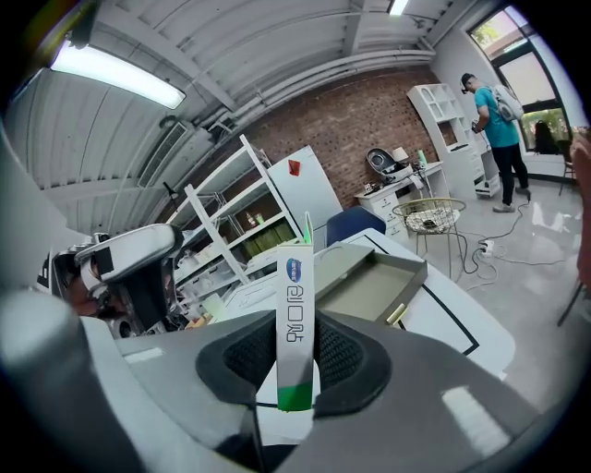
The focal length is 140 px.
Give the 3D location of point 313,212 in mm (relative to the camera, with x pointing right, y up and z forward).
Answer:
(185, 301, 1509)

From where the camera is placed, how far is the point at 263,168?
1366 mm

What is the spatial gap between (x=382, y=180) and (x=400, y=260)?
1.752m

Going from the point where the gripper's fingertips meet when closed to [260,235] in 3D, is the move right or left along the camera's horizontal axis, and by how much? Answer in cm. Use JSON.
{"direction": "left", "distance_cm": 49.3}

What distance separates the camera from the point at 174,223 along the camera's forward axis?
1.894 meters

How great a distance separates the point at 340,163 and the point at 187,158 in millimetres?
2339

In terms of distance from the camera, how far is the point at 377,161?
5.617 feet

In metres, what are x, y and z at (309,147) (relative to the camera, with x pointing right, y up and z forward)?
(0.138, 0.980, 1.310)

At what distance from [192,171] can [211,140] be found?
65.4 centimetres

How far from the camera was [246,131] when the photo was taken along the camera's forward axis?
1.802 m

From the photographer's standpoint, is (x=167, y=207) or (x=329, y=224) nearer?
(x=329, y=224)

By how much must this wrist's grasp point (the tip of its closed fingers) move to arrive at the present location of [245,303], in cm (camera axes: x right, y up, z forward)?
(-19.4, -19.3, 39.4)

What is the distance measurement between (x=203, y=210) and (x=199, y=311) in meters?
1.918

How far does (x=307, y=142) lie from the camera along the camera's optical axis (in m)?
1.807

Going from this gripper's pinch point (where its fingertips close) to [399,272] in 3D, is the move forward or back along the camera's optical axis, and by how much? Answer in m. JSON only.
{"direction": "forward", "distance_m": 0.164}

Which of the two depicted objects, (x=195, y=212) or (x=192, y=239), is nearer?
(x=192, y=239)

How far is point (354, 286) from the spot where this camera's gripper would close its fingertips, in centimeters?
26.4

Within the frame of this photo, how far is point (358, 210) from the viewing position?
986 millimetres

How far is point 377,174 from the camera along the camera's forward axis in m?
1.835

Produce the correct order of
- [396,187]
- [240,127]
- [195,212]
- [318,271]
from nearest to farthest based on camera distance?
[318,271] < [396,187] < [240,127] < [195,212]

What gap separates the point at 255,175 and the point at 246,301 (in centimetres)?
196.9

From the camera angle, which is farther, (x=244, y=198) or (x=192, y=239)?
(x=192, y=239)

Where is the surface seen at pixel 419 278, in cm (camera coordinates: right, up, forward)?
(22.9, -7.1, 20.6)

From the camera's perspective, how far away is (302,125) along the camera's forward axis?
1.729 meters

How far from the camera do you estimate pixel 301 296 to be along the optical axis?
89mm

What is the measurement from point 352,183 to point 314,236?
1073 millimetres

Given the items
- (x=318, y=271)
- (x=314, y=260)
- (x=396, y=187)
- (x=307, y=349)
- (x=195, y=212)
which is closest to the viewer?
(x=307, y=349)
